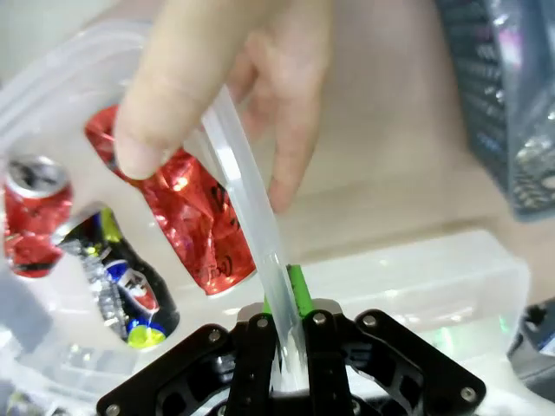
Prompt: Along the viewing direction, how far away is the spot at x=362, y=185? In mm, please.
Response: 354 mm

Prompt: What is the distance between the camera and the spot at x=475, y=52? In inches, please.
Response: 7.9 in

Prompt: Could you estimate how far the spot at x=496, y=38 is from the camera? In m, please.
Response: 0.153 m

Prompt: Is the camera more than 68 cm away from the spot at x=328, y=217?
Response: no

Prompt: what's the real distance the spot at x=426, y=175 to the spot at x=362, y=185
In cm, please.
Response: 7.7 cm

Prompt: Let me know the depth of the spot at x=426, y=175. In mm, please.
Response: 336 mm

